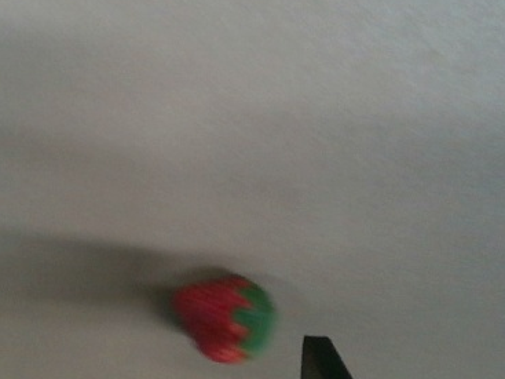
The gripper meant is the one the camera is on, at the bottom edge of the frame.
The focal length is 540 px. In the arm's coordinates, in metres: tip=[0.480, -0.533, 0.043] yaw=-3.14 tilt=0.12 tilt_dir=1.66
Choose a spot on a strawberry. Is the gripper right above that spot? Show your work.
Strawberry: pixel (227, 316)
Going straight down, the gripper lands at: (151, 297)
Error right in the image ≈ 0.028 m
Error up in the image ≈ 0.002 m
Image right, in the arm's axes = (cos(yaw), sin(yaw)) = (cos(-3.14), sin(-3.14)) = (-1.000, -0.002)
Image up, in the arm's axes = (-sin(yaw), cos(yaw)) = (0.002, -1.000)
Move = error right · image right + error up · image up = 0.028 · (-1.000, -0.002) + 0.002 · (0.002, -1.000) = (-0.028, -0.002) m
Target = tip + move = (0.480, -0.533) + (-0.028, -0.002) = (0.452, -0.535) m
Length of the move = √((-0.028)² + (-0.002)²) = 0.028 m
Lined up (within 0.02 m)? 0.028 ≥ 0.02, so no
